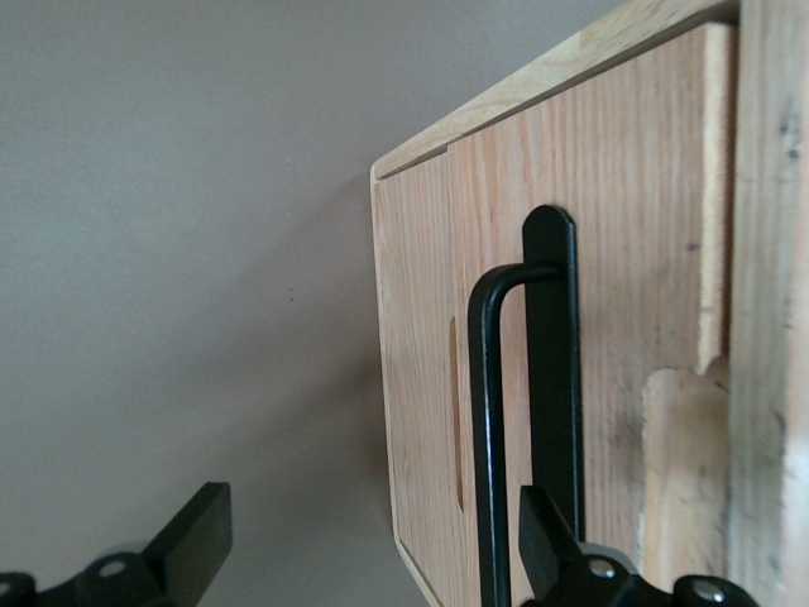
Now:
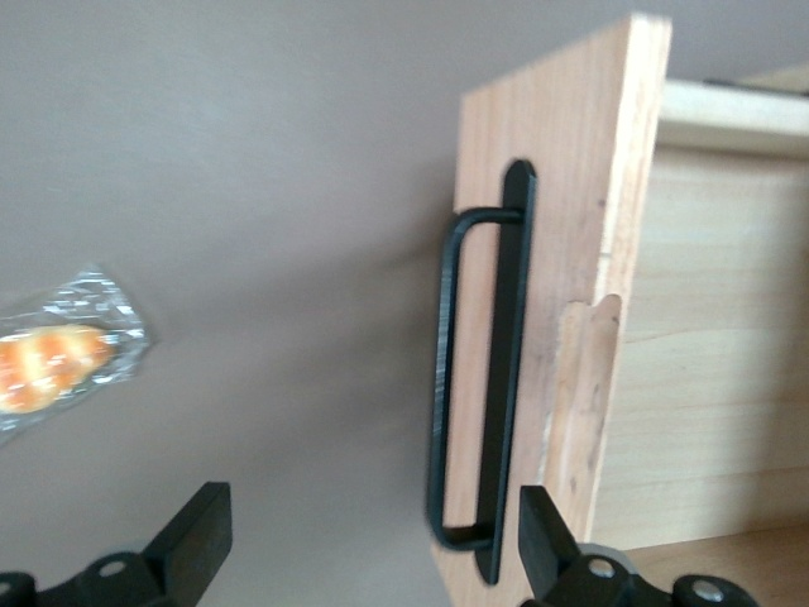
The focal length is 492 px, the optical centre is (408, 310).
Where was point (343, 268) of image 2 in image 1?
[112, 382]
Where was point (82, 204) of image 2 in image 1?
out of view
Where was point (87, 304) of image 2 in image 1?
out of view
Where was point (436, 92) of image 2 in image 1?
[200, 155]
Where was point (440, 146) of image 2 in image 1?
[218, 216]
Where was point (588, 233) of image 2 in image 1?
moved
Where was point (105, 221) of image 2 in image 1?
out of view
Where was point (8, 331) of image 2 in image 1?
out of view
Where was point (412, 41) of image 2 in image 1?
[157, 99]
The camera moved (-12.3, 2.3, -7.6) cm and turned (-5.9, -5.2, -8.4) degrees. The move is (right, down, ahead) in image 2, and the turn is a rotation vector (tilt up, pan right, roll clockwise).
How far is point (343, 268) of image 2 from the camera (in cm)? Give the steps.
Same point in image 1: (112, 382)
Lens distortion: small
With the camera's turn undone = (112, 382) rotated by (5.9, 5.2, 8.4) degrees = (168, 290)
Disparity in x = 168 - 343 = -175 px
Pixels from centre = 168 - 408 = -240 px
Depth = (focal length * move right - pixels from centre * move ahead) / disparity = (492 * (-12.3) - (-240) * (-7.6)) / (-175) = (-6051.6 - 1824) / (-175) = -7875.6 / (-175) = 45.0 cm
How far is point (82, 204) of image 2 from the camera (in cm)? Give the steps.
Same point in image 1: out of view, so can't triangulate
Estimated depth ≈ 38.2 cm
